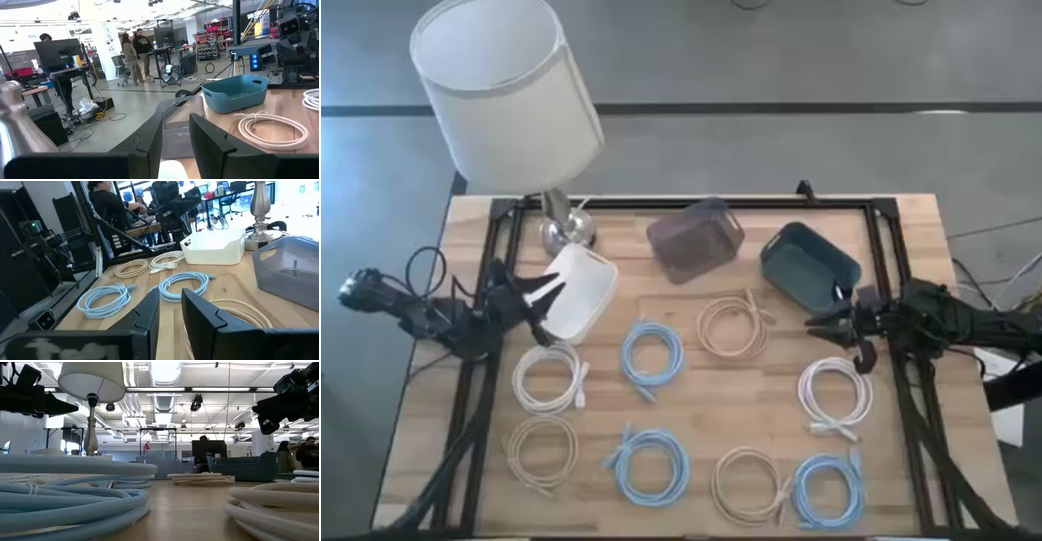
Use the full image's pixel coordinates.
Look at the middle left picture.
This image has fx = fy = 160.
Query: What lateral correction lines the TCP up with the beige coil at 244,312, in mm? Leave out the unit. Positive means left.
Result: -153
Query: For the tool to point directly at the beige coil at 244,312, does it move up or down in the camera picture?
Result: down
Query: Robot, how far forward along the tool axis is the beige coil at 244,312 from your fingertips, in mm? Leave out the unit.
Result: 163
